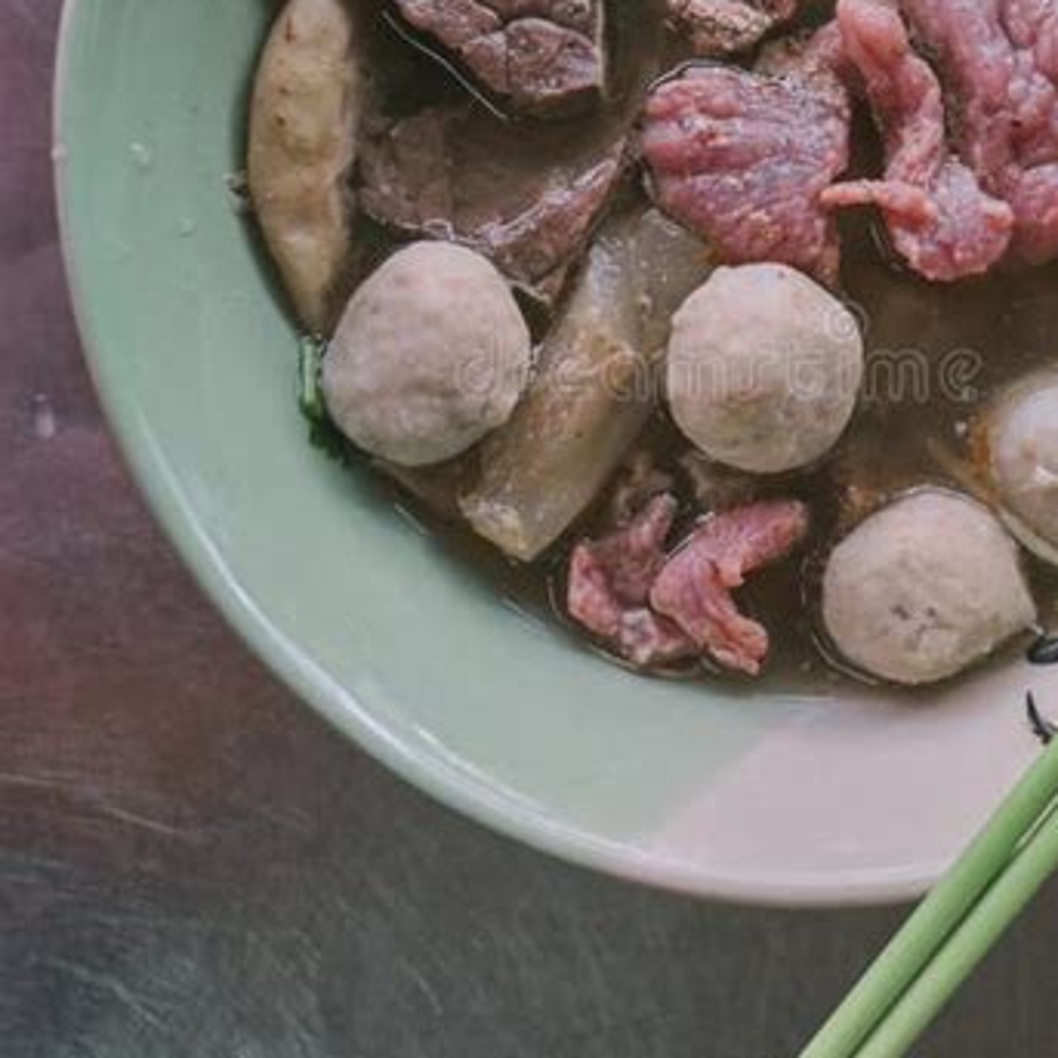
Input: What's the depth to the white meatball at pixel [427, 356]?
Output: approximately 38.7cm
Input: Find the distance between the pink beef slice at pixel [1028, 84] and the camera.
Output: approximately 40.9cm
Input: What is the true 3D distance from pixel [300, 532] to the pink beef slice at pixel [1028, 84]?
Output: approximately 10.8cm
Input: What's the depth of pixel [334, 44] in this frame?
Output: approximately 39.4cm
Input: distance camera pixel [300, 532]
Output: approximately 39.0cm
